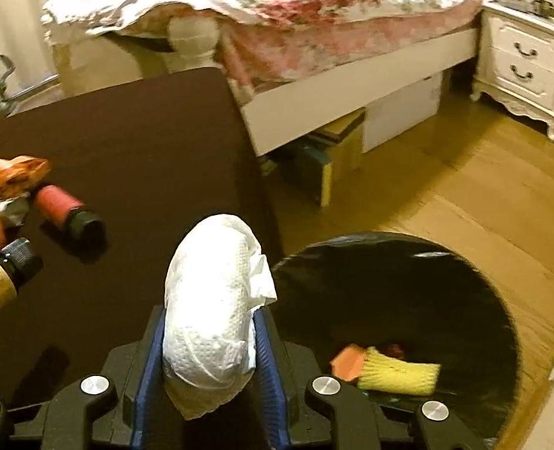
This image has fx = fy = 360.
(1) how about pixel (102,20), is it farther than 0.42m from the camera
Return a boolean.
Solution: True
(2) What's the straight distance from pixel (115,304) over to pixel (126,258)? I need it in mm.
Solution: 33mm
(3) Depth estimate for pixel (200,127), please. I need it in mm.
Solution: 305mm
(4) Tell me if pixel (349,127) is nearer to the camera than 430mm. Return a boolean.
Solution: False
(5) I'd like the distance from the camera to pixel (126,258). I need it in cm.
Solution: 19.6cm
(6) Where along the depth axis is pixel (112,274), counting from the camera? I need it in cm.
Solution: 18.8cm
